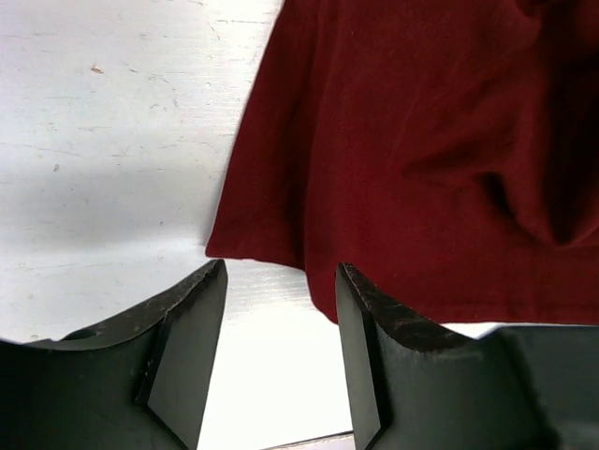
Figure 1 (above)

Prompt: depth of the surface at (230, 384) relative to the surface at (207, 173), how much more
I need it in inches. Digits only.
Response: 2.8

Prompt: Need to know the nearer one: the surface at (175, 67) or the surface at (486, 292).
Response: surface at (175, 67)

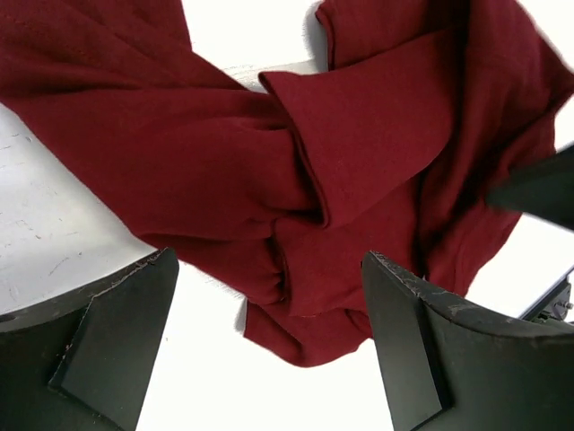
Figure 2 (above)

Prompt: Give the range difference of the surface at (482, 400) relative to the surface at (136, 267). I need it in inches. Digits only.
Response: -2.2

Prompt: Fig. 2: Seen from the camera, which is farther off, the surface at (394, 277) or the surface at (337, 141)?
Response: surface at (337, 141)

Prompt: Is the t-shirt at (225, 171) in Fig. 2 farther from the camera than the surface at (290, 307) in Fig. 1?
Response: No.

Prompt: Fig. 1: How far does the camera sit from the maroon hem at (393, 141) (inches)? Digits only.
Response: 6.2

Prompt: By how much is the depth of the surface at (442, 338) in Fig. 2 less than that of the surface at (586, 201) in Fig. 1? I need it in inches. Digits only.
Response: 3.5

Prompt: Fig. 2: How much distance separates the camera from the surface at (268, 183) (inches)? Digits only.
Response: 6.7

